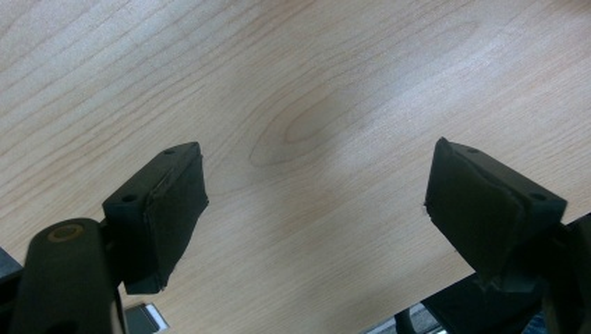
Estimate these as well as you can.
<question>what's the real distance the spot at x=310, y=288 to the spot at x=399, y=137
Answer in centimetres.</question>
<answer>10.3 cm</answer>
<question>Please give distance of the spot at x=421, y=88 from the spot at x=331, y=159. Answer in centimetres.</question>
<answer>5.7 cm</answer>
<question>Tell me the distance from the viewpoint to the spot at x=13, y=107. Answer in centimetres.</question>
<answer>14.7 cm</answer>
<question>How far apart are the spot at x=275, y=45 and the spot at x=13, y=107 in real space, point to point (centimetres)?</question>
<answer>13.2 cm</answer>
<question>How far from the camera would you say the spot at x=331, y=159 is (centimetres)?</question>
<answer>15.8 cm</answer>
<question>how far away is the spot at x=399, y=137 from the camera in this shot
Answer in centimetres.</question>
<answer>15.5 cm</answer>
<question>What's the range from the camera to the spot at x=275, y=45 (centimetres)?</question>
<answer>14.1 cm</answer>
